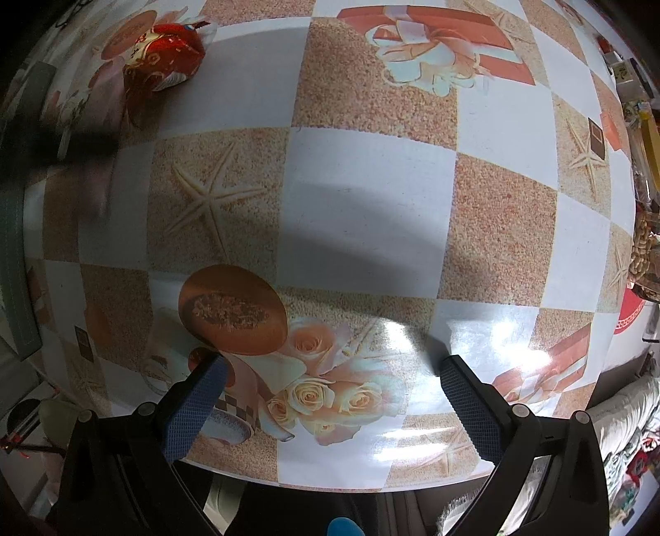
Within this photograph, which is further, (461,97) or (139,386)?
(139,386)

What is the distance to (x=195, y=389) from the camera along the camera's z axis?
3.23 inches

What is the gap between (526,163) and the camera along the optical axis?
0.316 ft

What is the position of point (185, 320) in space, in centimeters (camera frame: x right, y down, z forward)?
(-7.4, 2.3, 11.5)

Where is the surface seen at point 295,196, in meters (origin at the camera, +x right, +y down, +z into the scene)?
(-0.014, -0.034, 0.102)

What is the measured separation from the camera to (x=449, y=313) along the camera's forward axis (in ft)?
0.374

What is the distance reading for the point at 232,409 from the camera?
12.9 cm

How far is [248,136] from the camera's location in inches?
3.77

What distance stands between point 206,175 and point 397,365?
0.130m

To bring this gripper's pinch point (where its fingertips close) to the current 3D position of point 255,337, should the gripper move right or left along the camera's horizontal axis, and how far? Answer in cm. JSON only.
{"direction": "left", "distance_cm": 3.7}

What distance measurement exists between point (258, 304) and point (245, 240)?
0.098ft

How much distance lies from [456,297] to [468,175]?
59mm

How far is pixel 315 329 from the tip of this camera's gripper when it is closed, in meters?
0.020

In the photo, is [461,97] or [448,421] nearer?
[461,97]

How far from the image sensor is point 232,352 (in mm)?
119

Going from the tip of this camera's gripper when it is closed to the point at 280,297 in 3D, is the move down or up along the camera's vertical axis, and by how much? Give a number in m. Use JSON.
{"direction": "up", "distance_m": 0.028}

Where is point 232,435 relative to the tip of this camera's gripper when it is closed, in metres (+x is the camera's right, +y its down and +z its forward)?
(-0.065, 0.068, 0.005)

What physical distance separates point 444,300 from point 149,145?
17.1 centimetres

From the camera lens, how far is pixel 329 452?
0.449 feet

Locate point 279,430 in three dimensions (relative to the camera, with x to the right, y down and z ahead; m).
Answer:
(-0.030, 0.093, 0.132)

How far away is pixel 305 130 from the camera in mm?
95

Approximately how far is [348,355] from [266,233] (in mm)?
69

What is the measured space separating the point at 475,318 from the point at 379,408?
0.237ft

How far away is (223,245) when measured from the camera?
0.350ft
